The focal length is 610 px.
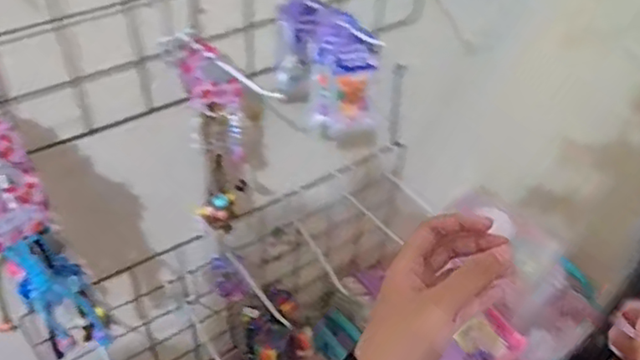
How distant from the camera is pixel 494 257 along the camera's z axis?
1.224 feet

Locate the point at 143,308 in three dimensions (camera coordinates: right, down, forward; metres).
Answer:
(-0.213, 0.155, 0.741)

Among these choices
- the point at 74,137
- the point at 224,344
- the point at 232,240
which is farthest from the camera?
the point at 224,344

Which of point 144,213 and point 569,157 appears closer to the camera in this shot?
point 144,213

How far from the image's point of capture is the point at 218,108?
53.0 cm

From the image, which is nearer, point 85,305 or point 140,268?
point 85,305

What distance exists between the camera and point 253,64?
2.050 ft

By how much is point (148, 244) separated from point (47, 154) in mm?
167

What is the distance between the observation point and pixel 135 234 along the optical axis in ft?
2.174

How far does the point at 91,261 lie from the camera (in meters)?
0.650

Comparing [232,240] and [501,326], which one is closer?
[232,240]

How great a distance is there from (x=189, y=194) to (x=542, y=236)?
24.52 inches

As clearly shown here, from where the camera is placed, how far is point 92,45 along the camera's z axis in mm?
516

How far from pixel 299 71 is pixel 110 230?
26.0 centimetres

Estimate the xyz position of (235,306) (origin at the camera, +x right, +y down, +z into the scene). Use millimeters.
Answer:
(-116, 174, 840)

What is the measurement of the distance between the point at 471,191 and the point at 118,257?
25.08 inches

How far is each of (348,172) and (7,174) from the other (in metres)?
0.451

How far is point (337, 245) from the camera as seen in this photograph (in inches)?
35.29

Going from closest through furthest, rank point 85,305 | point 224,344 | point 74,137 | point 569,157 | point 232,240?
point 85,305
point 74,137
point 232,240
point 224,344
point 569,157

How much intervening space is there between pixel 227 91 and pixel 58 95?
14.2 centimetres

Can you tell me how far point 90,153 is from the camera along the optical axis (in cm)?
57.8

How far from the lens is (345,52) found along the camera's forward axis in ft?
1.762

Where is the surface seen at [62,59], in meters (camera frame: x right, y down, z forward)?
(-0.213, -0.099, 0.508)
